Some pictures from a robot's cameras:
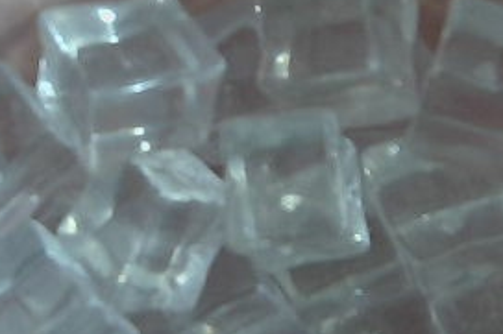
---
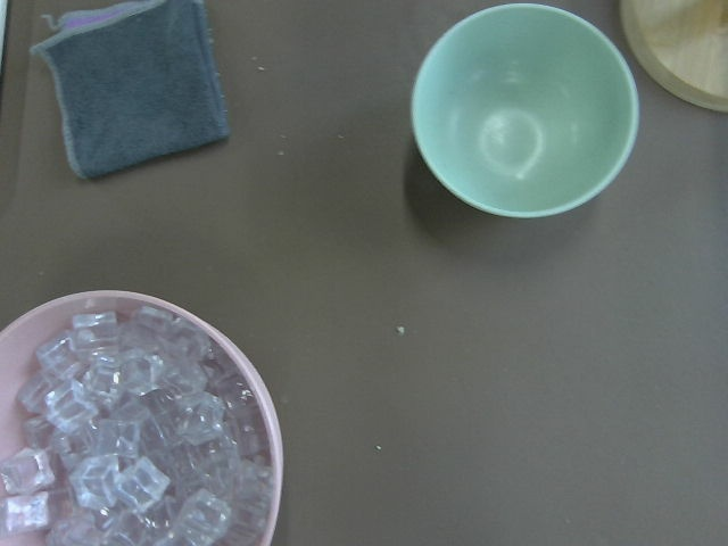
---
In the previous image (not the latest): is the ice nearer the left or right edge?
Left.

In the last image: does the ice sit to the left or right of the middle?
Left.

